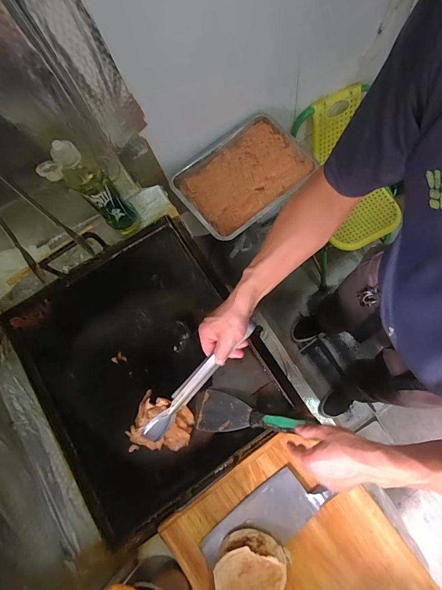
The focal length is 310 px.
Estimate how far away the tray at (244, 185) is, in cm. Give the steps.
Edge pixels: (197, 219), (297, 141)
Physical span ≈ 33.3 cm
Span in pixels = sqrt((297 - 197)^2 + (219 - 141)^2) = 127 px
Depth = focal length * physical span / span in pixels = 310 * 33.3 / 127 = 81.3 cm
